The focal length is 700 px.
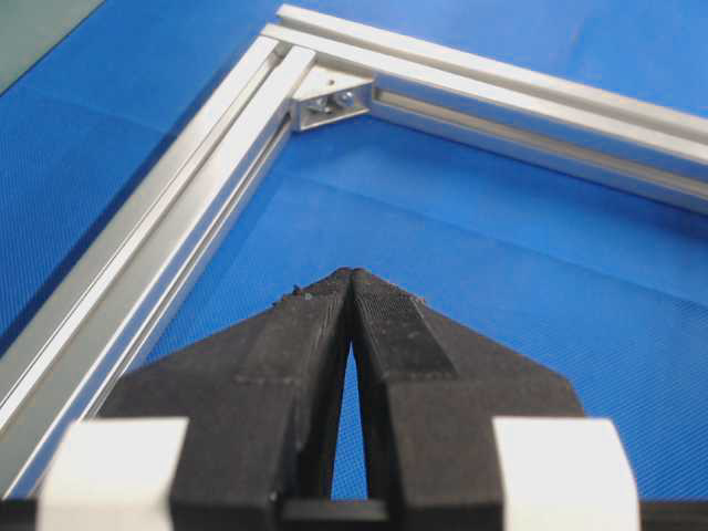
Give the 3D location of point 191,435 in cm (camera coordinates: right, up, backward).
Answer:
(-1.4, -1.7, -6.8)

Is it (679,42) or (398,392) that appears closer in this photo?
(398,392)

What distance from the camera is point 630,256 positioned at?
0.936 feet

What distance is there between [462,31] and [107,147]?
7.67 inches

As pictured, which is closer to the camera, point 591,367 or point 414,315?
point 414,315

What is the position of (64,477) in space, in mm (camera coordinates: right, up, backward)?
(-25, -20, -63)

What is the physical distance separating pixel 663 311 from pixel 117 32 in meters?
0.291

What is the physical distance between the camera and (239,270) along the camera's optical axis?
0.893ft

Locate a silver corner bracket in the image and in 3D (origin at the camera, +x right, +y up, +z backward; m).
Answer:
[330, 96], at (-0.005, 0.072, -0.311)

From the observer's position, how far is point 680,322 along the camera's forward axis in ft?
0.874

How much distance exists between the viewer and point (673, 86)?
0.356 meters

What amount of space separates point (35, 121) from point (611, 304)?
0.260 meters

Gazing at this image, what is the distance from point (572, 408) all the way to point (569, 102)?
0.255 m

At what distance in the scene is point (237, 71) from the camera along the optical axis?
1.024ft

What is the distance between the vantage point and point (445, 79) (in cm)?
30.6

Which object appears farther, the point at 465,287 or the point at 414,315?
the point at 465,287

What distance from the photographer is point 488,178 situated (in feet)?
1.013

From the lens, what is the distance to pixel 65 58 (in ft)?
1.140
